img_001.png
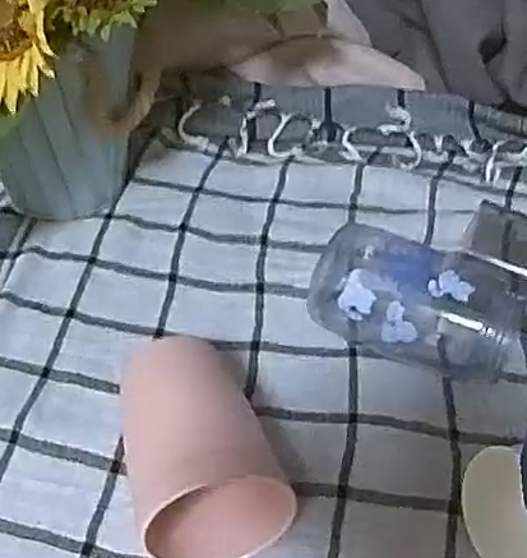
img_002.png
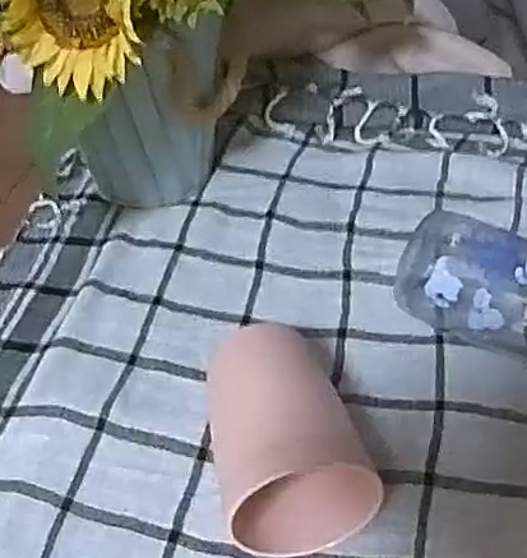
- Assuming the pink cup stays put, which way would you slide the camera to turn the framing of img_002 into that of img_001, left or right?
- Right
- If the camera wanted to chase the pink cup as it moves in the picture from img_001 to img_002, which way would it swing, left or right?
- Right
